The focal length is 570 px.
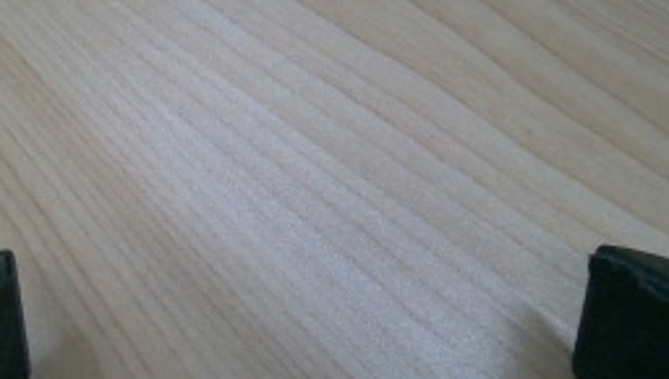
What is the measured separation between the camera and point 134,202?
0.341 ft

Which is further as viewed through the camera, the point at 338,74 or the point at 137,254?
the point at 338,74

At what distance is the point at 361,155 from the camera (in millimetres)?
117

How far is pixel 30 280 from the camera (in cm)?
9.3

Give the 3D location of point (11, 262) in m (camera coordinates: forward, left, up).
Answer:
(0.072, 0.045, -0.010)

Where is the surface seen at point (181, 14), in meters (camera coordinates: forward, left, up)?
(0.130, 0.036, 0.040)

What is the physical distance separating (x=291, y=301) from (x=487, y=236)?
3.9 cm

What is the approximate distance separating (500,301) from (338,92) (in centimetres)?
5.3

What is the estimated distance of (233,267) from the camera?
100 millimetres

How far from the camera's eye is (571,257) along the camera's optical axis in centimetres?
11.2

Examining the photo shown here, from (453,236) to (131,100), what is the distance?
0.070 meters

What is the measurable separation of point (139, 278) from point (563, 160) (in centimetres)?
8.7

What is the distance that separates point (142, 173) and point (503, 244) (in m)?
0.070

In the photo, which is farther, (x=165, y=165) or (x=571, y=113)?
(x=571, y=113)

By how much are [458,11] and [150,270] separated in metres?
0.094

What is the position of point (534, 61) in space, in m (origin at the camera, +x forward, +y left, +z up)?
(0.136, -0.043, 0.028)

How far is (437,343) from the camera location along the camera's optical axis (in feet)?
0.325

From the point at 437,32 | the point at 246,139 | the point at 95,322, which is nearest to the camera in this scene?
the point at 95,322

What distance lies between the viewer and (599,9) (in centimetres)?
14.8

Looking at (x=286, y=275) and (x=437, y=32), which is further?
(x=437, y=32)

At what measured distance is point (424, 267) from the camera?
106 mm

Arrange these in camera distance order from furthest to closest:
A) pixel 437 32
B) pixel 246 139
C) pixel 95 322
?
pixel 437 32
pixel 246 139
pixel 95 322

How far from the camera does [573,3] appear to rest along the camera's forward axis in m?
0.148
